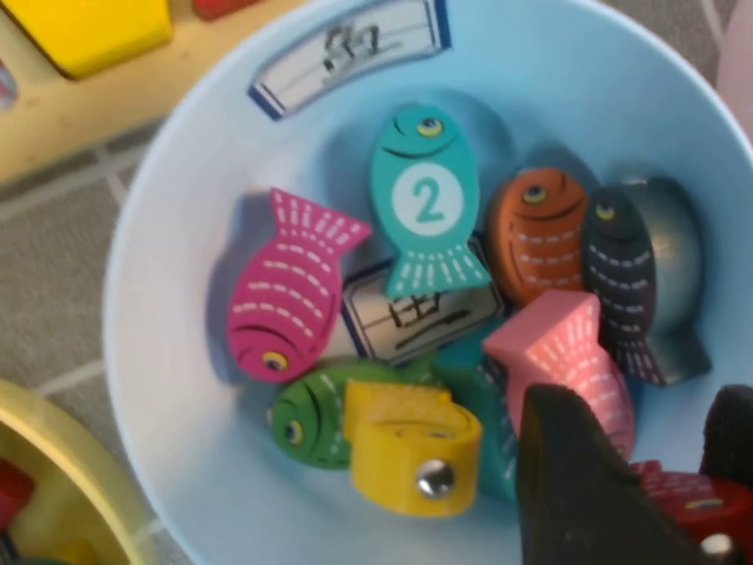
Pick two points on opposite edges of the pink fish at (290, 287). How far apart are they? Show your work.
Real span ≈ 3.9 cm
Edges: (256, 377), (322, 207)
Span in pixels = sqrt((322 - 256)^2 + (377 - 207)^2) = 182 px
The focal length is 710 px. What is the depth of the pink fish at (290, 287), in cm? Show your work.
Distance from the camera = focal length * real span / span in pixels = 710 * 3.9 / 182 = 15.2 cm
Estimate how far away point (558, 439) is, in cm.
9.3
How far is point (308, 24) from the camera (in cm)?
11.9
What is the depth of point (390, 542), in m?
0.155
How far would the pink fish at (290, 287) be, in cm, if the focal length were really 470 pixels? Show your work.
Distance from the camera = focal length * real span / span in pixels = 470 * 3.9 / 182 = 10.1 cm
